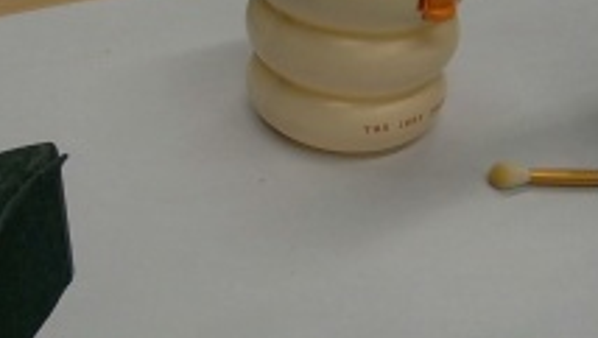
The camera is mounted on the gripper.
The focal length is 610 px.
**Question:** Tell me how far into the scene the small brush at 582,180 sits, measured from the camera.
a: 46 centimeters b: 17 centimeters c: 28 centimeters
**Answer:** c

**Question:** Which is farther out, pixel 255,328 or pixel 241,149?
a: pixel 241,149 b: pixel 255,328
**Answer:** a

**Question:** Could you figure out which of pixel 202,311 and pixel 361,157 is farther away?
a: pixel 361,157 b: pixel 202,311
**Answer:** a

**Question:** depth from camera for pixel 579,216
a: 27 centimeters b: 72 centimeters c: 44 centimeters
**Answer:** a

